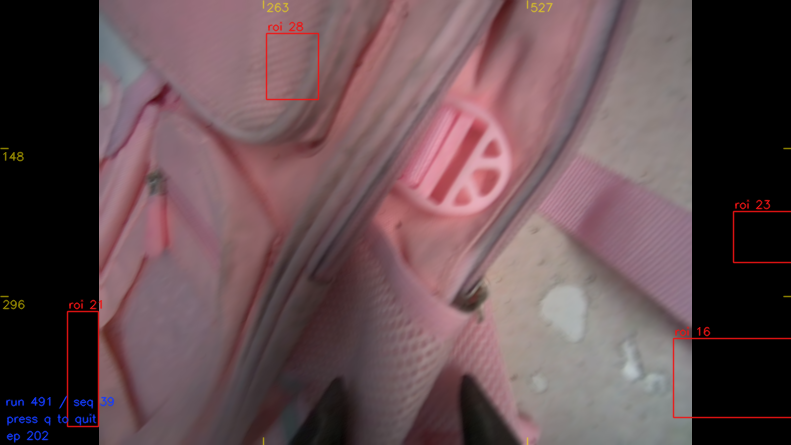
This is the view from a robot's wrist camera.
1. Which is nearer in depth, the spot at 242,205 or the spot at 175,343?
the spot at 242,205
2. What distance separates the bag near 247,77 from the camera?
97 mm
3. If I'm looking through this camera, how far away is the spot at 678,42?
96 mm
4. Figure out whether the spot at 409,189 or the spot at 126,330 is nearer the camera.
the spot at 409,189
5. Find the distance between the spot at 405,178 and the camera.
80 mm
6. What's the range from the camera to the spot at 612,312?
96 mm
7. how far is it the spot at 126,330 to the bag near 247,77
171 mm
